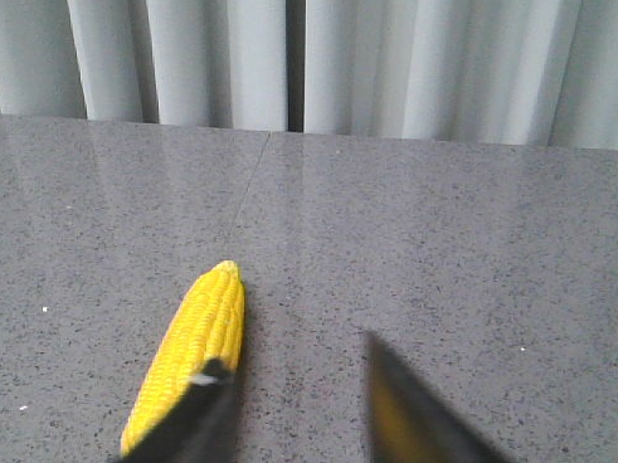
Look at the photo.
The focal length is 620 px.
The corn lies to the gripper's left.
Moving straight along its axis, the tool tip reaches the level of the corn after 22cm.
